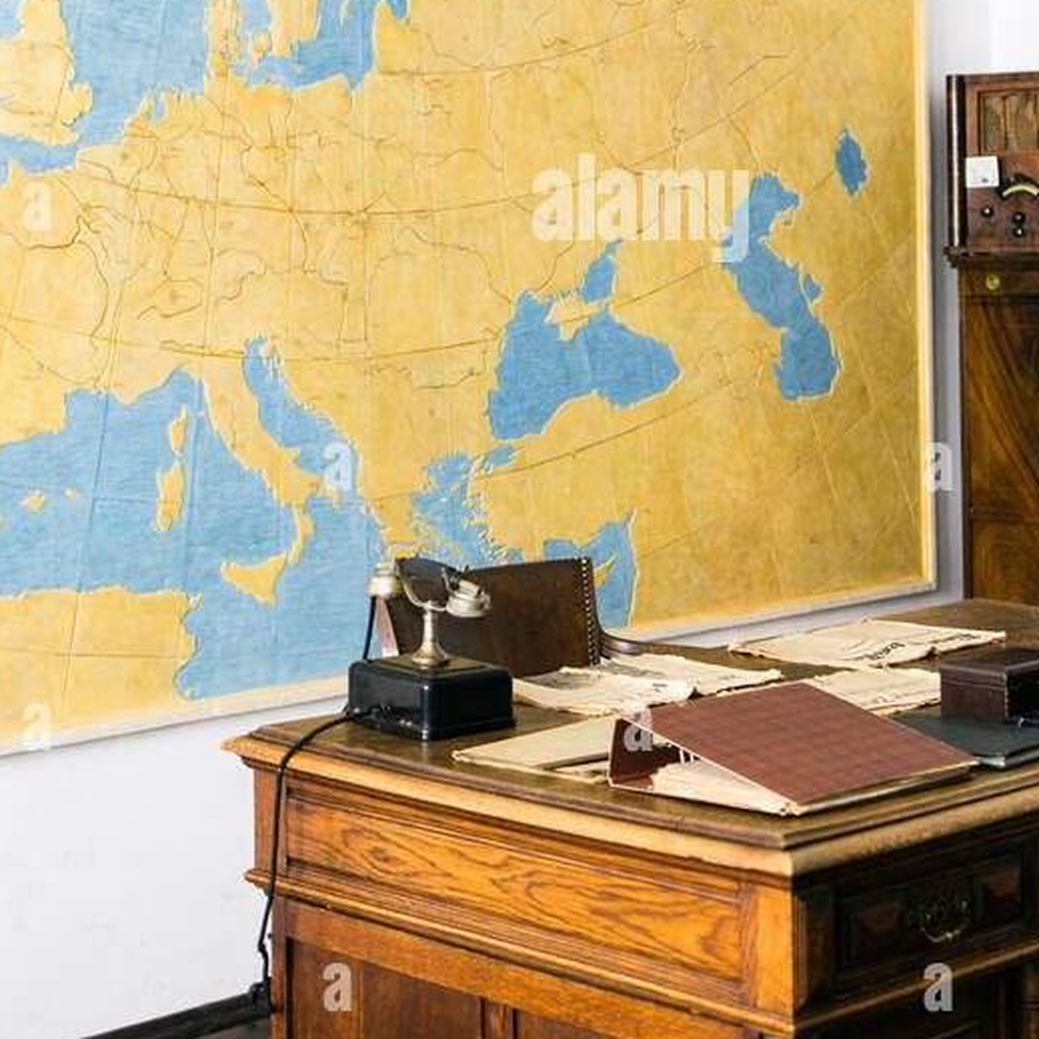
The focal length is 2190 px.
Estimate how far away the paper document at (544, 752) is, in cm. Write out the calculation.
Edges: (453, 756), (609, 747)
Actual span across the line of sight ≈ 20.9 cm
Span in pixels = √((609 − 453)² + (756 − 747)²) = 156 px
Distance = focal length × actual span / span in pixels = 2190 × 20.9 / 156 = 293.4 cm
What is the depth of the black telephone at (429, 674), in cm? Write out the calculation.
Edges: (428, 558), (428, 740)
Actual span across the line of sight ≈ 25.7 cm
Span in pixels = 740 − 558 = 182 px
Distance = focal length × actual span / span in pixels = 2190 × 25.7 / 182 = 309.2 cm
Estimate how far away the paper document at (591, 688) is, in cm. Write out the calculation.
Edges: (513, 691), (692, 691)
Actual span across the line of sight ≈ 27.4 cm
Span in pixels = 692 − 513 = 179 px
Distance = focal length × actual span / span in pixels = 2190 × 27.4 / 179 = 335.2 cm
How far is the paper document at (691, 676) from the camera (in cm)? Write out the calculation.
Edges: (604, 659), (768, 683)
Actual span across the line of sight ≈ 26.6 cm
Span in pixels = √((768 − 604)² + (683 − 659)²) = 166 px
Distance = focal length × actual span / span in pixels = 2190 × 26.6 / 166 = 350.9 cm
